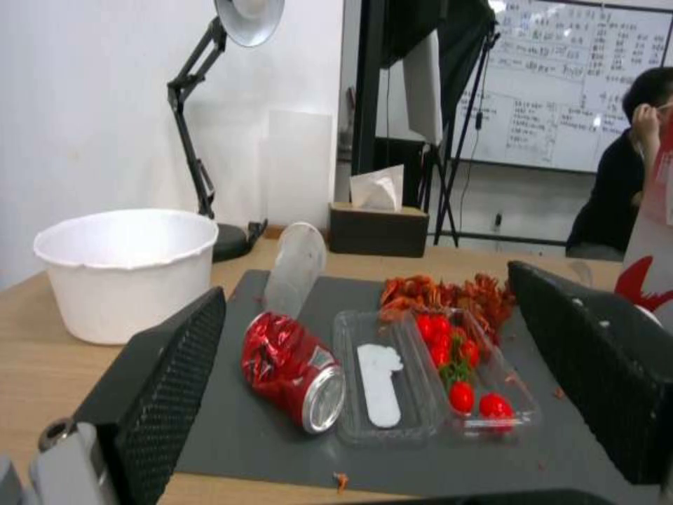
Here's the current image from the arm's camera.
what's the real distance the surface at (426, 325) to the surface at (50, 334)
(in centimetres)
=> 51.5
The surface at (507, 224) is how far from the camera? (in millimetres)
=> 2901
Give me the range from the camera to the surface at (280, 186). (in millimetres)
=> 834
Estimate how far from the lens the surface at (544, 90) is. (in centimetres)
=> 247.8
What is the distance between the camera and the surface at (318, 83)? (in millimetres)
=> 828
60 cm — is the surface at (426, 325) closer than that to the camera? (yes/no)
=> Yes.
